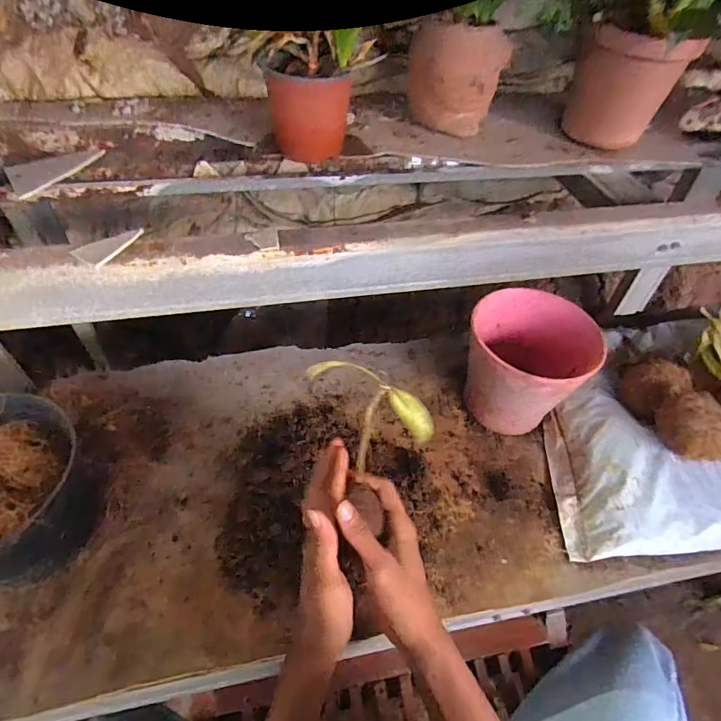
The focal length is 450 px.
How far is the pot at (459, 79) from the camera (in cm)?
61.5
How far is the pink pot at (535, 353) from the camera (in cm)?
58.9
